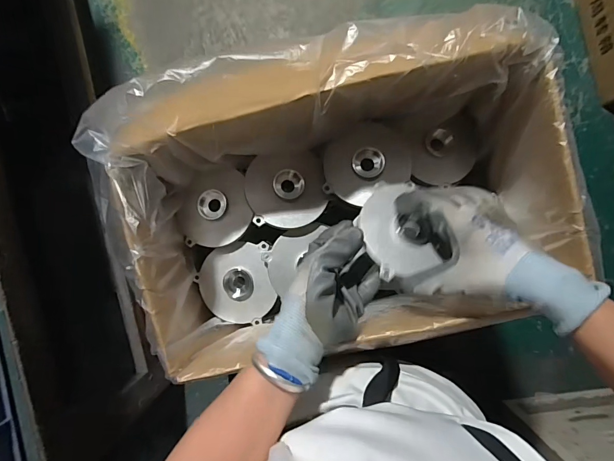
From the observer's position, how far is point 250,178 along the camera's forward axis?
48.5 centimetres

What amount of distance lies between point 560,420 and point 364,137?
97.9 cm

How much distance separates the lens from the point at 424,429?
27.3cm

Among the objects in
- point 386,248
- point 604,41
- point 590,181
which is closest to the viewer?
point 386,248

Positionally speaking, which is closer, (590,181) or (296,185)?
(296,185)

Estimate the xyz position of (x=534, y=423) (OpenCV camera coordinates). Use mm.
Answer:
(596, 509, 996)

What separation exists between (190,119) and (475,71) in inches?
11.10

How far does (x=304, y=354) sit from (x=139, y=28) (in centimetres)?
129.9

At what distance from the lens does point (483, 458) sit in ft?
0.781

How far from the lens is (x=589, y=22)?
1.176 meters

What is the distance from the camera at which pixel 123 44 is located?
1216 millimetres

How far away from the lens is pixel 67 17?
3.237 feet

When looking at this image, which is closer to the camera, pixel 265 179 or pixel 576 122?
pixel 265 179

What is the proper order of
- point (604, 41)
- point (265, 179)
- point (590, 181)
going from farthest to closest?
point (590, 181), point (604, 41), point (265, 179)

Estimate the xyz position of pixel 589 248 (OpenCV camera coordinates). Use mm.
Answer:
(274, 18, 377)

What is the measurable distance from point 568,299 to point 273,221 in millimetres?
315

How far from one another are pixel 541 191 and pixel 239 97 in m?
0.333

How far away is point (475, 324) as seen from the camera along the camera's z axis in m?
0.384

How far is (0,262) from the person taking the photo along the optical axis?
22.95 inches

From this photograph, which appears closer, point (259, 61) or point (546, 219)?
point (259, 61)

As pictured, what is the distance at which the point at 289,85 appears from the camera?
0.360 metres

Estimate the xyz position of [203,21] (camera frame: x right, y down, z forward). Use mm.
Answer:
(-338, -680, 1229)

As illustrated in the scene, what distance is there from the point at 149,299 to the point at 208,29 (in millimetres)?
1126
